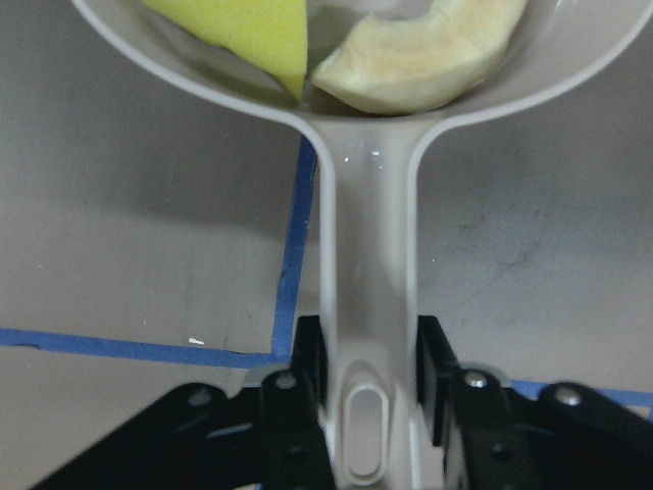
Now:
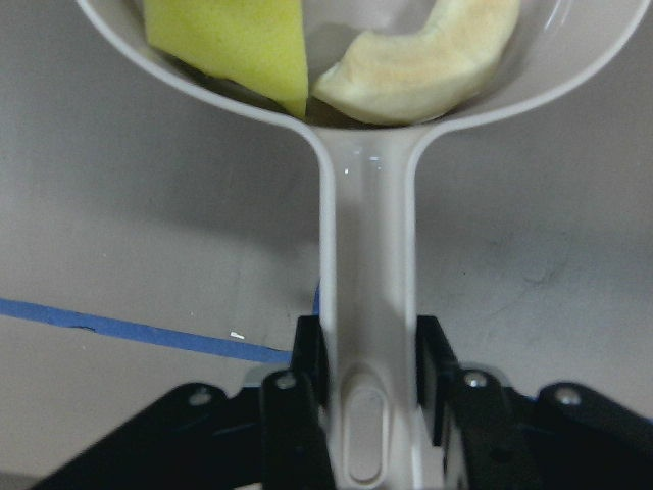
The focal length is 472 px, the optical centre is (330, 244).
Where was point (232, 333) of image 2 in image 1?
[190, 339]
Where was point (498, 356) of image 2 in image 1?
[472, 342]
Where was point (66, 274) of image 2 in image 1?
[0, 288]
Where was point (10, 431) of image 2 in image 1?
out of view
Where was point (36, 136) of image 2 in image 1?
out of view
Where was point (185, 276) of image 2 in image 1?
[133, 282]
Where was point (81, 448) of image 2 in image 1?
[39, 469]
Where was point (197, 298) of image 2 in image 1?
[149, 305]
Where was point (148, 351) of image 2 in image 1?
[101, 364]
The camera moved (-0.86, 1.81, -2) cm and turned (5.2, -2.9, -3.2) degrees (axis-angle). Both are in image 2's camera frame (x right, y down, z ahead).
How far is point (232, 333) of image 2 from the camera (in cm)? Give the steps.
Same point in image 1: (190, 339)
Lens distortion: small
With the camera's turn undone = (190, 339) rotated by (-5.2, 2.9, 3.2) degrees = (207, 375)
Shift in y = 375 − 333 = 42 px
Pixels from centre = 375 − 244 = 131 px
Depth = (focal length × move down − pixels from centre × move ahead) ÷ shift = (472 × 1.81 − 131 × (-2)) ÷ 42 = (854.32 − (-262)) ÷ 42 = 1116.32 ÷ 42 = 26.6 cm
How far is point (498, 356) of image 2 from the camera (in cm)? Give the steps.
Same point in image 1: (472, 342)
Lens distortion: small
With the camera's turn undone = (472, 342) rotated by (-5.2, 2.9, 3.2) degrees = (495, 399)
Shift in y = 399 − 356 = 43 px
Pixels from centre = 399 − 244 = 155 px
Depth = (focal length × move down − pixels from centre × move ahead) ÷ shift = (472 × 1.81 − 155 × (-2)) ÷ 43 = (854.32 − (-310)) ÷ 43 = 1164.32 ÷ 43 = 27.1 cm
